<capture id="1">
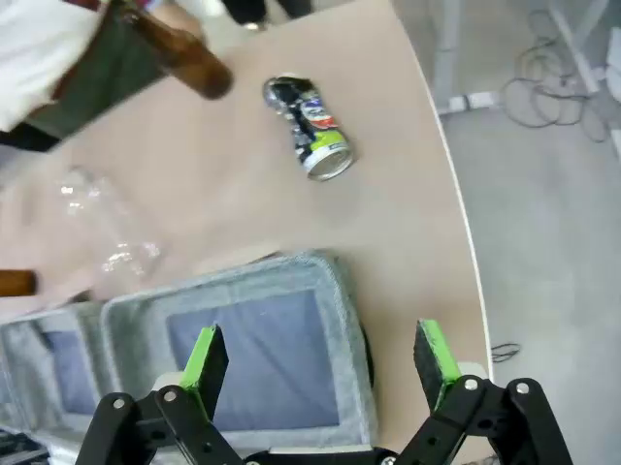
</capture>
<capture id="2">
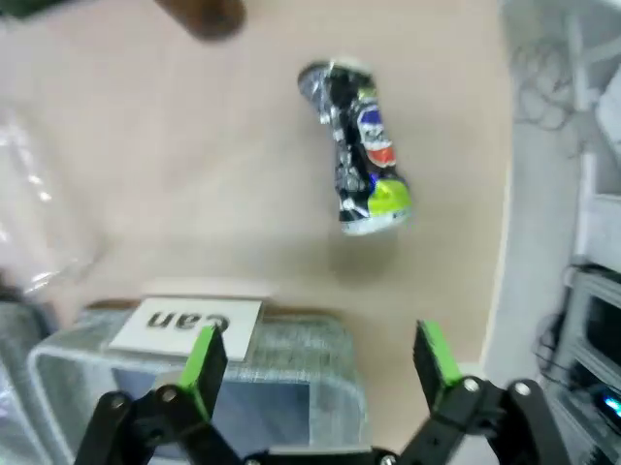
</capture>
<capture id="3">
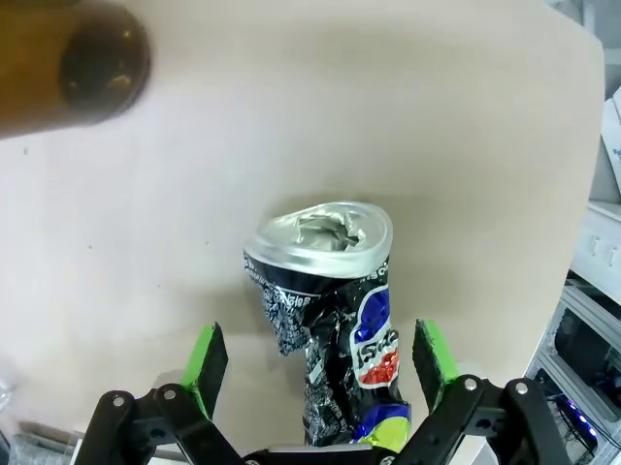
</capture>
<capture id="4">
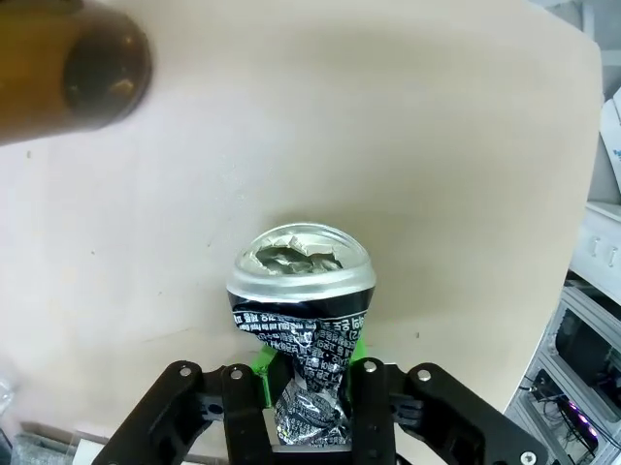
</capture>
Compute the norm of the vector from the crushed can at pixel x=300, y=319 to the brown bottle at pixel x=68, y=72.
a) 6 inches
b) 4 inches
b
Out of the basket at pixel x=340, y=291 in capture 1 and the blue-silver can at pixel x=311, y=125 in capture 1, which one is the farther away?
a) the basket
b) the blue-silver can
b
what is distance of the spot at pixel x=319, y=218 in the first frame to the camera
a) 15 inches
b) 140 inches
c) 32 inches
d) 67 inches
a
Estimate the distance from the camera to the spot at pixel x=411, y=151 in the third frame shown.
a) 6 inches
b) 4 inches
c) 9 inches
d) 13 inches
a
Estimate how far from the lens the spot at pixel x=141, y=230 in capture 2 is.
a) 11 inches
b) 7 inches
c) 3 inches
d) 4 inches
a
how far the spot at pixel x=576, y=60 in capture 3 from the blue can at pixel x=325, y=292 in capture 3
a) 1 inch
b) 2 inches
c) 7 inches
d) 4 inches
c
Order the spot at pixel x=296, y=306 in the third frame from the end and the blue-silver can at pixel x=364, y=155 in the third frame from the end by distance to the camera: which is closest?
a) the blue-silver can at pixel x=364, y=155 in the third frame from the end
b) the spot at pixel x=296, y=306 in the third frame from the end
a
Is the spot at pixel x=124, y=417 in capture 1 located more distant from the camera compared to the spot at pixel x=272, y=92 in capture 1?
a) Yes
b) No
b
